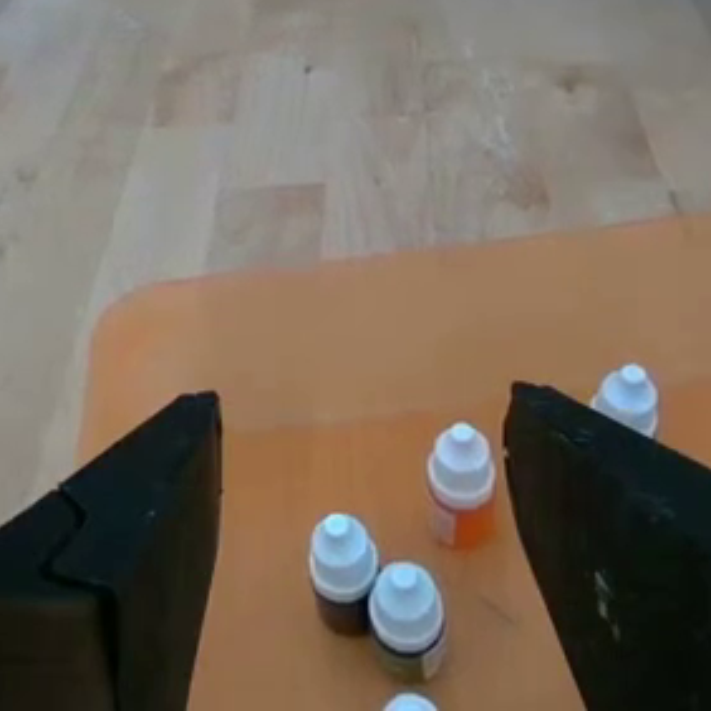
Q1. Let's figure out how wide the cap @ (344,560) is. Answer in a sentence.
A1. That'd be about 0.6in.

